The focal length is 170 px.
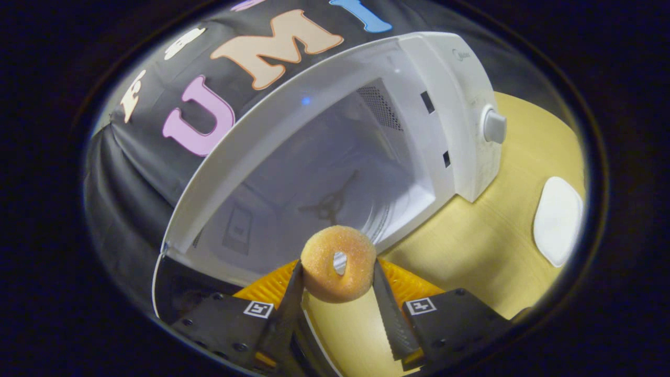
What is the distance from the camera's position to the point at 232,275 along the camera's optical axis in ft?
0.530

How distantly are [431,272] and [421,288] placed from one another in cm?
13.6

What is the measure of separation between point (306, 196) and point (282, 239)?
0.409 ft

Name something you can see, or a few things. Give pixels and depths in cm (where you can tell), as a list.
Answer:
- table (471, 245): 16.0 cm
- sugared ring doughnut (338, 263)
- white plate (558, 220)

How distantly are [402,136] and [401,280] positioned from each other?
0.496ft

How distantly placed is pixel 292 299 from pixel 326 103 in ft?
0.471

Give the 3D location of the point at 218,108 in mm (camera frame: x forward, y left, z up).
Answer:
(375, 392, 322)

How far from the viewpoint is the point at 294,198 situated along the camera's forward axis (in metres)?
0.403

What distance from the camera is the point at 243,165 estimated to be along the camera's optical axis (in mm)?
100

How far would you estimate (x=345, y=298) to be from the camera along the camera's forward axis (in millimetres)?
108

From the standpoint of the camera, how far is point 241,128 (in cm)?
8.5

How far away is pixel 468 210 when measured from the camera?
19.2 cm

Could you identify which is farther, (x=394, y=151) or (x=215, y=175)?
(x=394, y=151)

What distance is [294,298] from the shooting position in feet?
0.292

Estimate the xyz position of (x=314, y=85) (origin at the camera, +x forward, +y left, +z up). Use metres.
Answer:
(0.081, 0.013, 0.076)

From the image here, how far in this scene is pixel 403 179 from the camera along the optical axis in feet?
0.822

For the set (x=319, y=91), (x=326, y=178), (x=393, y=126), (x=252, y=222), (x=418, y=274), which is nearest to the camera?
(x=319, y=91)

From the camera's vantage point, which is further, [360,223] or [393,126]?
[360,223]
